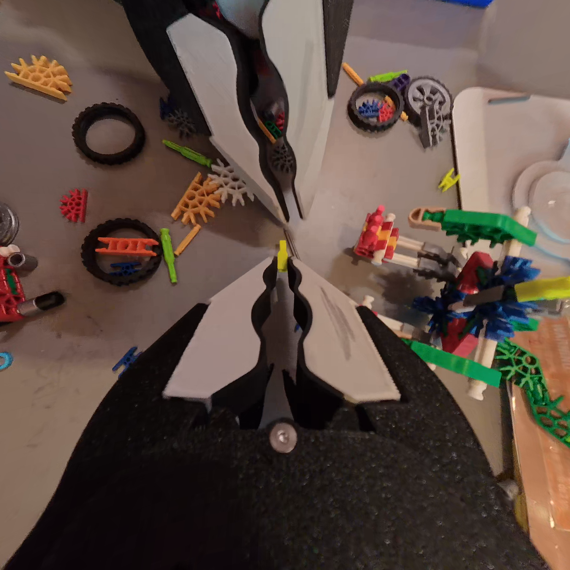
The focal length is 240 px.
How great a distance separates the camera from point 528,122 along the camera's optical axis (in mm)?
214

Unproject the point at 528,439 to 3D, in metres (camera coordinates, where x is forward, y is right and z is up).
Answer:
(0.158, 0.161, -0.102)

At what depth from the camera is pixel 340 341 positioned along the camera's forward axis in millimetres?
80

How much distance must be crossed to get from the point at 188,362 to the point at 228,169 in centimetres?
14.8

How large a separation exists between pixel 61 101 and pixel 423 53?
0.301 meters

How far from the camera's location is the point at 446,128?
0.196 meters

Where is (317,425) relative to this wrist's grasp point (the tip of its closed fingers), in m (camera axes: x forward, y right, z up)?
(0.001, 0.020, -0.105)

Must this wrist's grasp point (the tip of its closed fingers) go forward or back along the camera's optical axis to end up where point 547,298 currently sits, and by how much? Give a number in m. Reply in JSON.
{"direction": "back", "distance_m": 0.076}

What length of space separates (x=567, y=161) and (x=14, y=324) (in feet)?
1.417

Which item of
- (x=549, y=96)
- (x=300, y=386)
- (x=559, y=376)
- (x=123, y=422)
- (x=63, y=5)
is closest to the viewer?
(x=123, y=422)

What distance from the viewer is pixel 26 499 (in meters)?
0.131

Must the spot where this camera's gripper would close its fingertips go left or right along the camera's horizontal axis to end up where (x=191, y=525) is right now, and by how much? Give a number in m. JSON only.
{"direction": "left", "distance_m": 0.016}

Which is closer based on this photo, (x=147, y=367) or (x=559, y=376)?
(x=147, y=367)

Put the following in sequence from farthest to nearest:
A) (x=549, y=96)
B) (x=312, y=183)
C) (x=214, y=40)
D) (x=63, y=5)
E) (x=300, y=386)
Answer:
1. (x=549, y=96)
2. (x=63, y=5)
3. (x=312, y=183)
4. (x=214, y=40)
5. (x=300, y=386)

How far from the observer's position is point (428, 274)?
15.6 centimetres

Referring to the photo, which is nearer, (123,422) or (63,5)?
(123,422)

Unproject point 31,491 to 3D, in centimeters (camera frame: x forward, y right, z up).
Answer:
(13.2, -14.0, -11.4)

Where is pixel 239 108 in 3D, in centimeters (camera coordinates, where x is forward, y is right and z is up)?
(11.6, -2.2, 8.6)

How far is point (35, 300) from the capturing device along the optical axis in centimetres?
14.0

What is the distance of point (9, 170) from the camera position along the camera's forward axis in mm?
159

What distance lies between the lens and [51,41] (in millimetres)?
178

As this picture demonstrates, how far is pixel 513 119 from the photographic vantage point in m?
0.213

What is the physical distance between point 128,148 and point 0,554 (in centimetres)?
24.3

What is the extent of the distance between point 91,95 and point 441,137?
10.69 inches

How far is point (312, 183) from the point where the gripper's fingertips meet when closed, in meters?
0.049

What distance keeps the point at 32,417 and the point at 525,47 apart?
499 mm

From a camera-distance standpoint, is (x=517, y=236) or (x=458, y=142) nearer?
(x=517, y=236)
